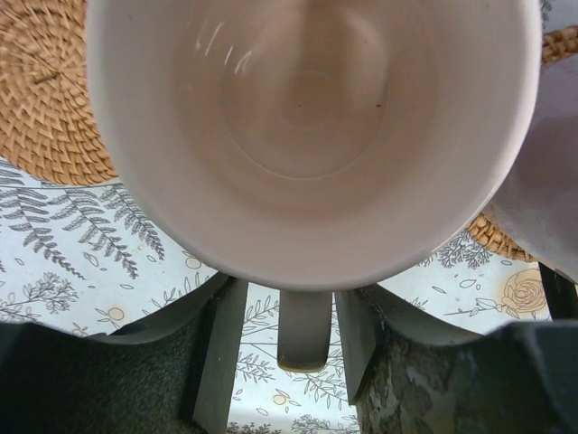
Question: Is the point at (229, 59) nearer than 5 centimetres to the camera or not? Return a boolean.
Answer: false

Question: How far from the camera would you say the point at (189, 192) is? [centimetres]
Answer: Close to 8.5 centimetres.

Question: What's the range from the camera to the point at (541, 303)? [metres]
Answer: The depth is 0.189 metres.

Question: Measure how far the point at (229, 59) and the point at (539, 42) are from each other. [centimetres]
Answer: 9.4 centimetres

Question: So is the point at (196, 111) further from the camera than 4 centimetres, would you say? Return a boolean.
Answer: true

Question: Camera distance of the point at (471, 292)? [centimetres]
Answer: Around 18.8 centimetres.

